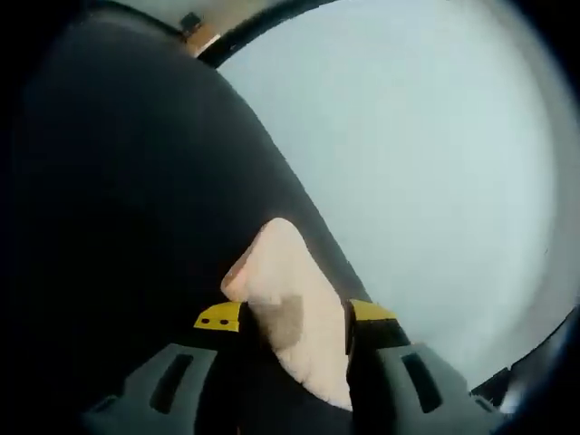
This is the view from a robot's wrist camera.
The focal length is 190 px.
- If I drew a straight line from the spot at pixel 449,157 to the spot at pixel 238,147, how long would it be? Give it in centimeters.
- 59.3 cm
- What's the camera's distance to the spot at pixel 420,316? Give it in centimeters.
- Close to 66.9 cm.
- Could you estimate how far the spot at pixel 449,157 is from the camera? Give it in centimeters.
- 43.2 cm or so.
